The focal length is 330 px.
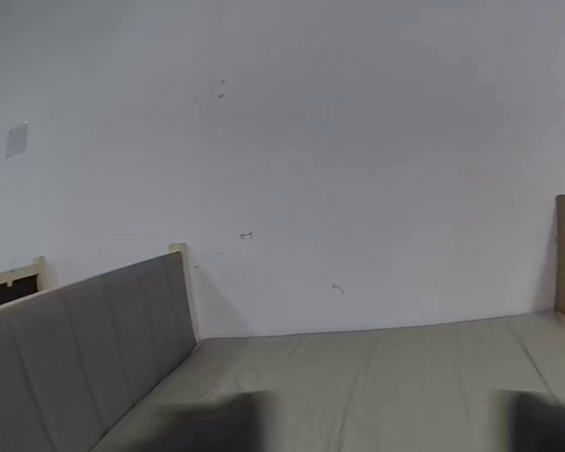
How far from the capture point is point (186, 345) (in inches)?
46.14

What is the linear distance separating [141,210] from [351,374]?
1050 millimetres

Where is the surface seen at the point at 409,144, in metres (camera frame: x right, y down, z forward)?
(0.447, -0.305, 1.140)

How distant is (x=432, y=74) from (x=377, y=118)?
281 mm

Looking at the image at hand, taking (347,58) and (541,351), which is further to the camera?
(347,58)

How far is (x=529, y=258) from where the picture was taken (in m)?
1.063

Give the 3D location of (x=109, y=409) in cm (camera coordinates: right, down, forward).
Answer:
(-46.7, 43.0, 71.1)

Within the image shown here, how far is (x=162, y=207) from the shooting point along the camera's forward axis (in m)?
1.349

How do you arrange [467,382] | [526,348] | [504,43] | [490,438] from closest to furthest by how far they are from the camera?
[490,438], [467,382], [526,348], [504,43]

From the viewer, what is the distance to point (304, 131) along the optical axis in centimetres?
121.6

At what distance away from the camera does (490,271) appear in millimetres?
1101

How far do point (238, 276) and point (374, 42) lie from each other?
103.5cm

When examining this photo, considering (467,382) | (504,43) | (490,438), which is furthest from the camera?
(504,43)

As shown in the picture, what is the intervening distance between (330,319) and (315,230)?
344mm

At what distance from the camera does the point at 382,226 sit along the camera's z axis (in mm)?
1178

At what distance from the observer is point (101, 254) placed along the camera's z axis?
142.7cm

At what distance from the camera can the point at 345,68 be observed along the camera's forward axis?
1171 millimetres

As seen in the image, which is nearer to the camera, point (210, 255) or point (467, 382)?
point (467, 382)

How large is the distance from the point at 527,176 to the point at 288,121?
95.1cm

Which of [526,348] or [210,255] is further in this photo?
[210,255]

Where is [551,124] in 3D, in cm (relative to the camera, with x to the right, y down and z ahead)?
(103.9, -44.8, 100.1)

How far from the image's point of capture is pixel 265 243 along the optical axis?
4.166 feet

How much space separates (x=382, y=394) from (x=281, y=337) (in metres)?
0.556
